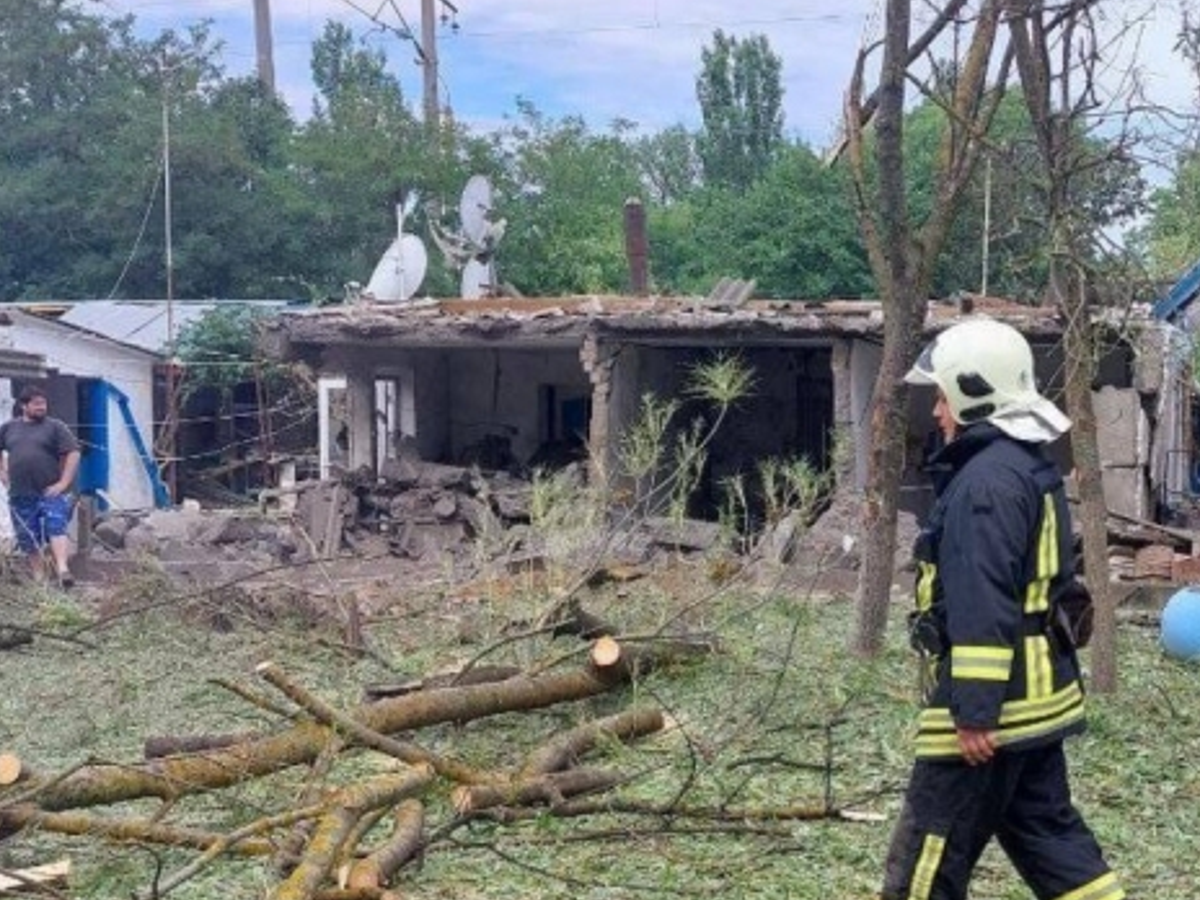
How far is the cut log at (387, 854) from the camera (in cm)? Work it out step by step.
Endpoints: (424, 805), (342, 892)
True span: about 34.8 cm
Span in pixels = sqrt((424 - 342)^2 + (892 - 805)^2) = 120 px
Focal length: about 1630 px
Distance = focal length * true span / span in pixels = 1630 * 34.8 / 120 = 472.7 cm
